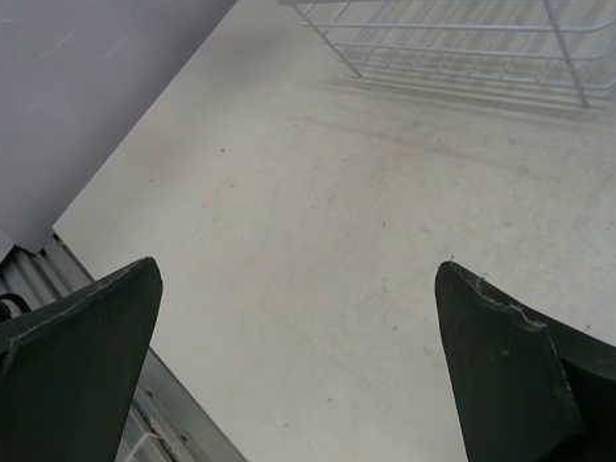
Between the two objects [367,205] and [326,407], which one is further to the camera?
[367,205]

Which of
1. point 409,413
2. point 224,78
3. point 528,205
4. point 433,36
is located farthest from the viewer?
point 224,78

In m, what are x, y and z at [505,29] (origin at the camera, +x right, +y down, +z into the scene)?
(0.169, -0.172, 0.432)

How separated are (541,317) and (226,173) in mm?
501

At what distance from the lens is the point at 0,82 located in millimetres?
694

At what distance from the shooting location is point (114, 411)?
0.119 meters

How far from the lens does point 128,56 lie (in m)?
0.789

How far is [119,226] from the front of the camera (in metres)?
0.651

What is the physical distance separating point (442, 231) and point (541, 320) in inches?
11.08

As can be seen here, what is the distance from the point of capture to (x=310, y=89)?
0.571m

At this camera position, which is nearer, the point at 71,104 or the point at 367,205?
the point at 367,205

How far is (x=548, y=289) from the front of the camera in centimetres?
31.2

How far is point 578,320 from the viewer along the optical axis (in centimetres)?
29.4

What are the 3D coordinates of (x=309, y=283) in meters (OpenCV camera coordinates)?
(0.001, 0.042, 0.424)

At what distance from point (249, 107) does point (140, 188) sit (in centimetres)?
18.1

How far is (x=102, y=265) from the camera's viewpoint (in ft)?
2.049

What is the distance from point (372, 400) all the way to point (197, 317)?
20.2 cm

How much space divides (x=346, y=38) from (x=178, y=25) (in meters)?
0.364

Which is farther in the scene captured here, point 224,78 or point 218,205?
point 224,78

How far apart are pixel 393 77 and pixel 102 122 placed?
0.497 metres

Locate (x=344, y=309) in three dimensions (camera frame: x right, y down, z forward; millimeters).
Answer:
(28, 59, 391)

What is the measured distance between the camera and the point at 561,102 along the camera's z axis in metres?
0.376

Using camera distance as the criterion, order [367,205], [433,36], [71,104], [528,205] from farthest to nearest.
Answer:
[71,104] → [433,36] → [367,205] → [528,205]
